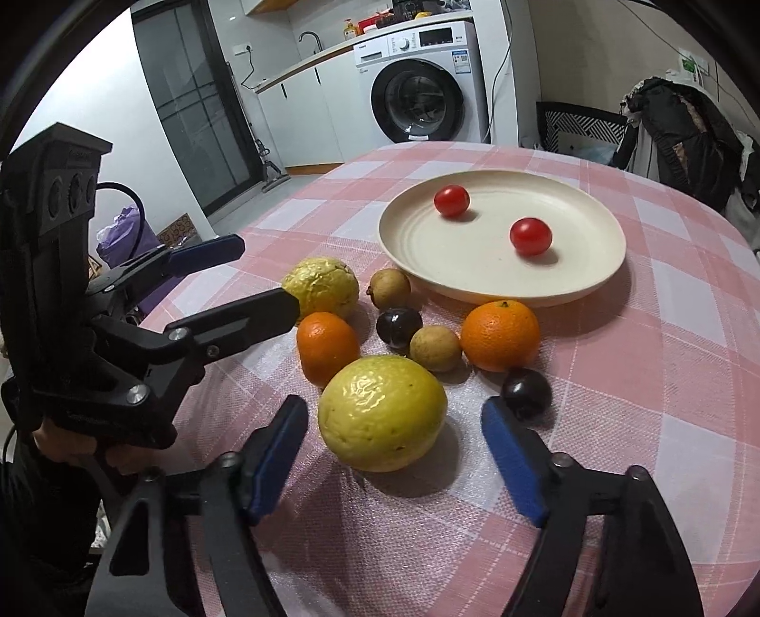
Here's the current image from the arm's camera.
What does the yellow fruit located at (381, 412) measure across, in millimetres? Roughly 45 millimetres
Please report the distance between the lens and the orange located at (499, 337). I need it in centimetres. Roughly 12.1 centimetres
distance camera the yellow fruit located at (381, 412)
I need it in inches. Roughly 3.7 inches
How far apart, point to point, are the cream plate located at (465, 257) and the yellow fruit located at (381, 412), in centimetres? Roughly 14.7 centimetres
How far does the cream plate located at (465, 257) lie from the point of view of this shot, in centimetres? Roughly 20.5 centimetres
